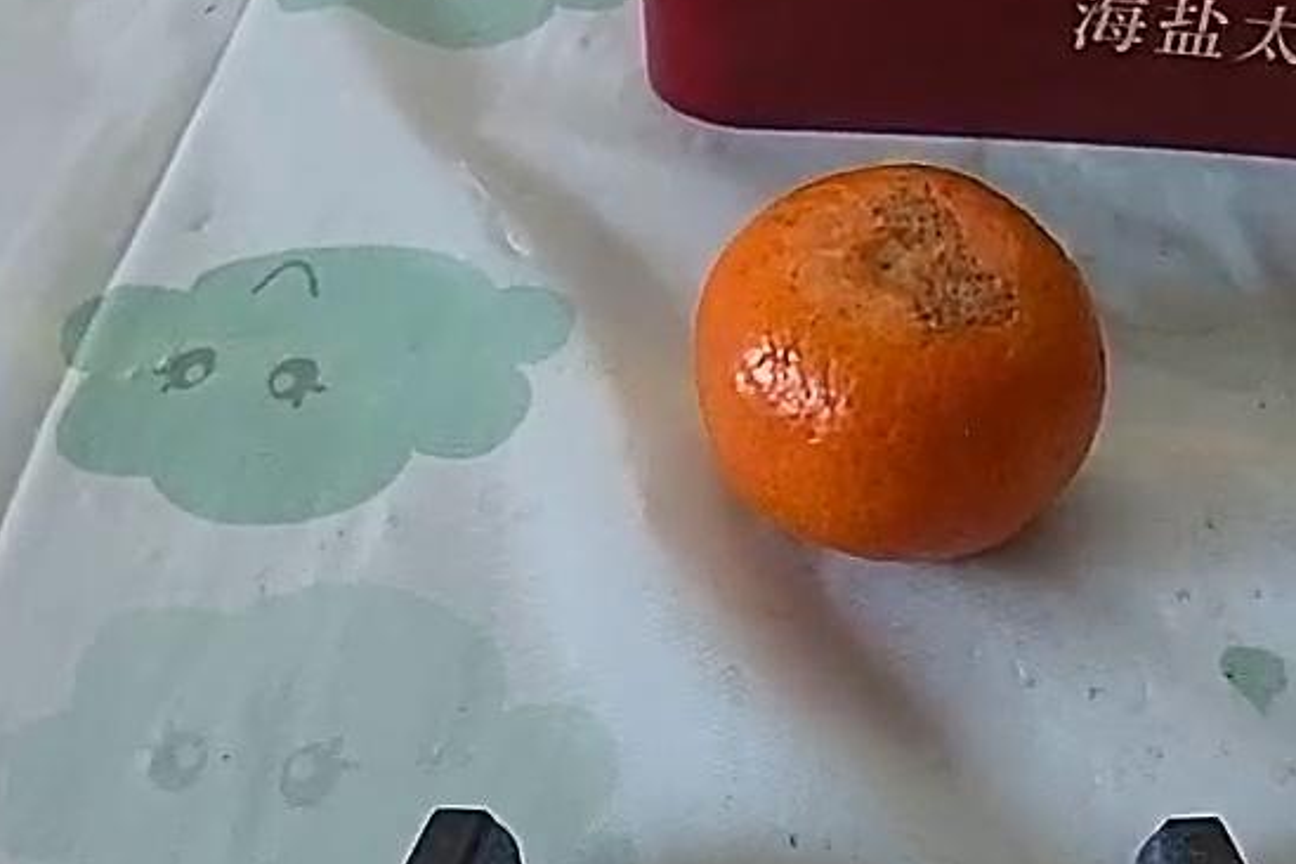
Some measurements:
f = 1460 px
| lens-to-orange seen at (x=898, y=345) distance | 13.4 centimeters. |
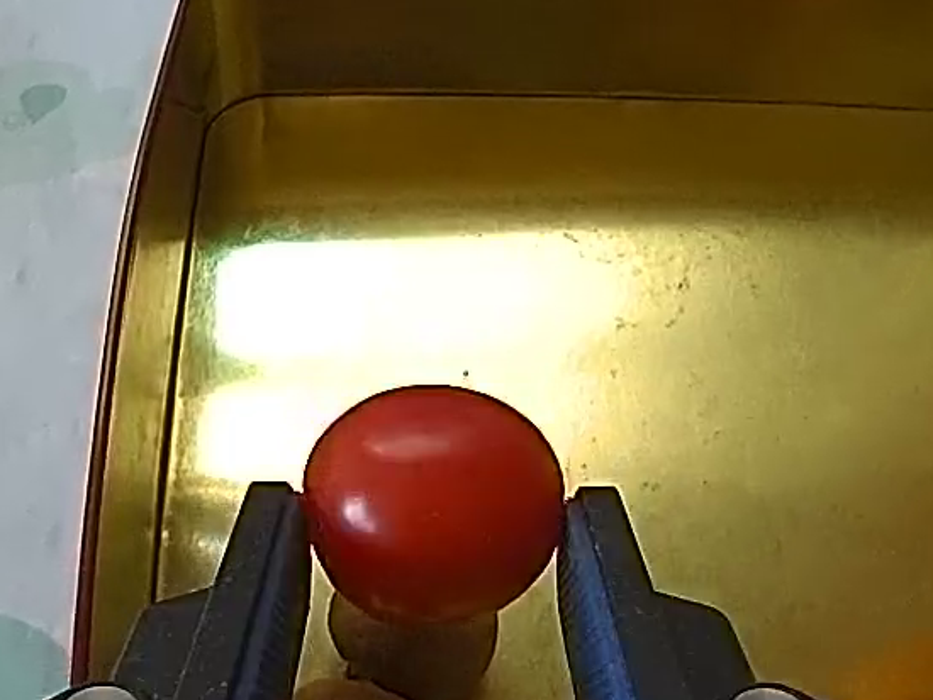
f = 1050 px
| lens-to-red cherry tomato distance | 11.1 centimeters. |
